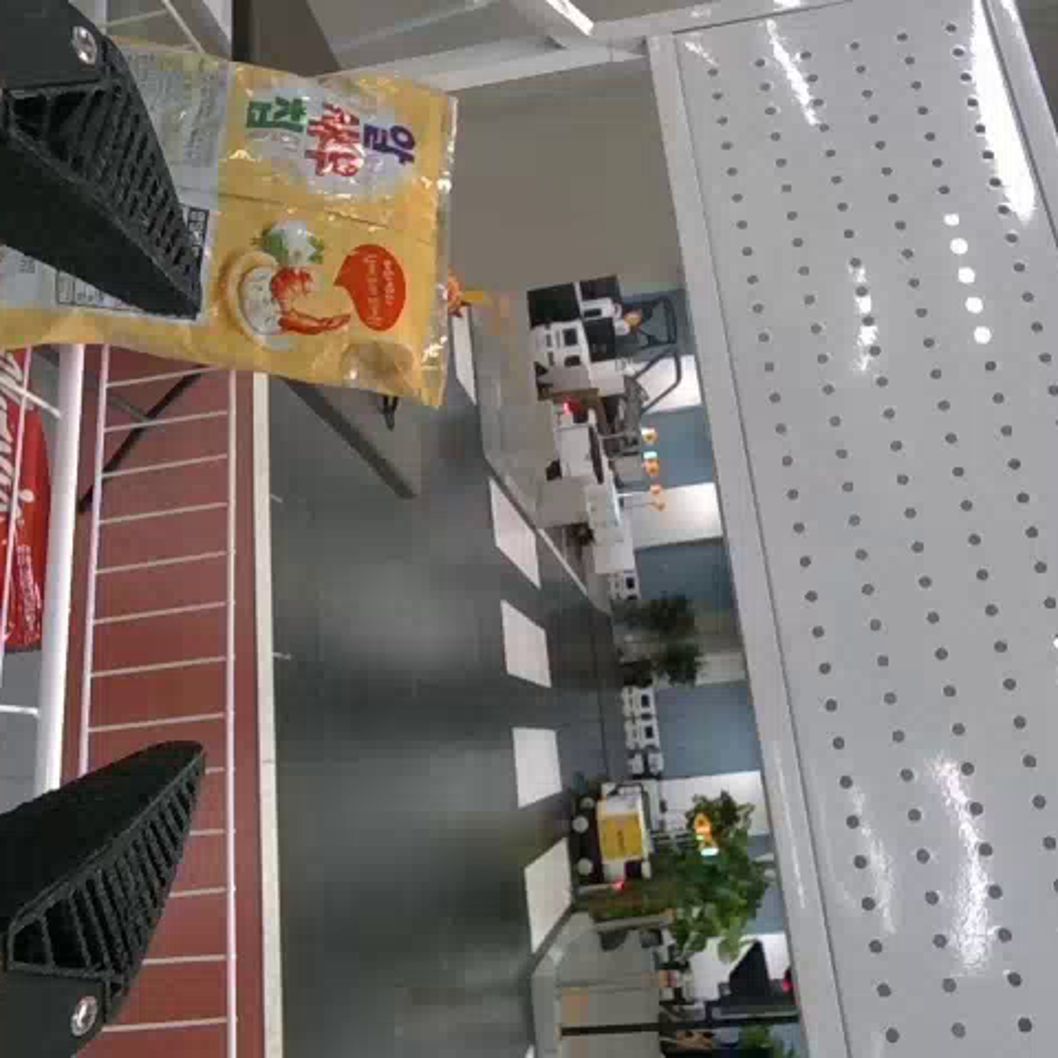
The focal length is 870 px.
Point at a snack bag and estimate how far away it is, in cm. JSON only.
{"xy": [311, 186], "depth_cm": 44.0}
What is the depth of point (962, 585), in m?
0.379
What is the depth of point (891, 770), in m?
0.363
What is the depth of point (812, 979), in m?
0.345
